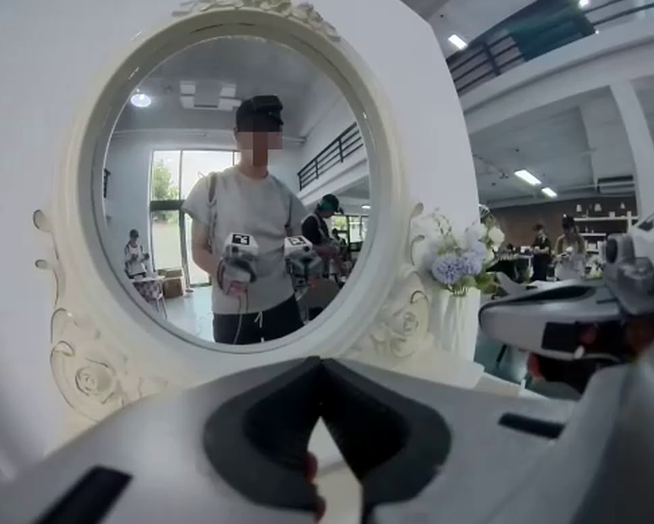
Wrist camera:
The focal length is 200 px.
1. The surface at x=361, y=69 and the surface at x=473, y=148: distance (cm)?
Somewhere around 363 centimeters.
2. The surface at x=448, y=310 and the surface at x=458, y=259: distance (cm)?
Somewhere around 14 centimeters.
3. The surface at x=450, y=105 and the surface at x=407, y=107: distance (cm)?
Somewhere around 29 centimeters.
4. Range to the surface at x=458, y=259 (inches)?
I'd estimate 14 inches.
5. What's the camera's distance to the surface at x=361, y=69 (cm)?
Depth: 29 centimeters.
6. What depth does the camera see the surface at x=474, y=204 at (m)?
About 0.55 meters.
